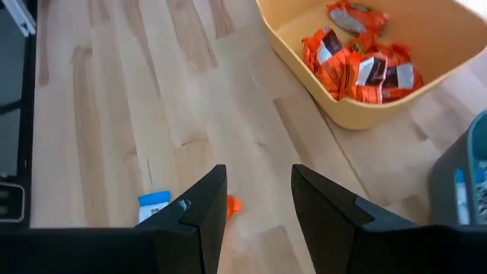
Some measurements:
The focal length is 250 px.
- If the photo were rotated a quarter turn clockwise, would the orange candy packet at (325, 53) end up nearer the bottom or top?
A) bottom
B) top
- A) bottom
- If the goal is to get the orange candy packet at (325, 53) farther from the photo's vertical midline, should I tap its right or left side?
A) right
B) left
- B) left
